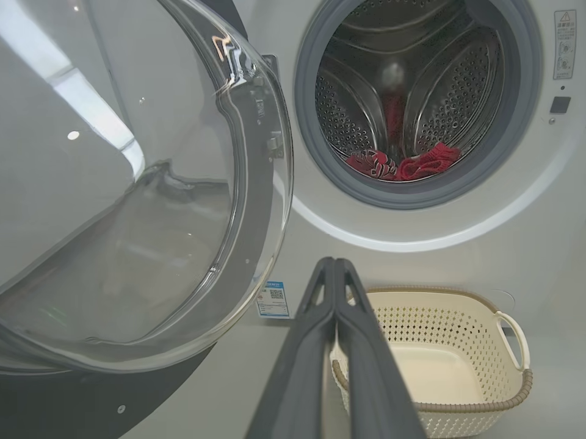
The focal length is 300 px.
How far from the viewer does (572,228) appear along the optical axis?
39.8 cm

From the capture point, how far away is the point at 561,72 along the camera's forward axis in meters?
0.321

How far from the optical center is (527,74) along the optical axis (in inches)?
13.09

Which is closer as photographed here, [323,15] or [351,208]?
[323,15]

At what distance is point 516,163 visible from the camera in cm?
39.1

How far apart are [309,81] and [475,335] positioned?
502 mm

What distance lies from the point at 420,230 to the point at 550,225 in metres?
0.195

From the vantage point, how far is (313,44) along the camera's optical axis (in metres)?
0.372

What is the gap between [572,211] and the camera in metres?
0.385

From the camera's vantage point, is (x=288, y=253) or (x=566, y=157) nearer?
(x=566, y=157)

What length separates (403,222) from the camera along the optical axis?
18.83 inches

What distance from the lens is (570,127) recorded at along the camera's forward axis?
34.4cm

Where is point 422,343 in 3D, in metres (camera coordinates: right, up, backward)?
(0.251, -0.241, -0.541)

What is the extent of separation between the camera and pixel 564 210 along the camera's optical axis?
388 mm

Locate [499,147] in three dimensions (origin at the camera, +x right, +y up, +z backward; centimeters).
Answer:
(28.8, 10.2, -38.6)

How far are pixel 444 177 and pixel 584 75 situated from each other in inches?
7.98

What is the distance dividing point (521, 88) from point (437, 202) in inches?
7.28

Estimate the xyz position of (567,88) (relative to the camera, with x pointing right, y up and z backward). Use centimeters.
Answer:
(33.8, 16.4, -32.6)

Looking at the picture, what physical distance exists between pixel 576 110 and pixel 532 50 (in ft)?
0.323

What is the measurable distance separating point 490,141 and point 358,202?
20.9 centimetres
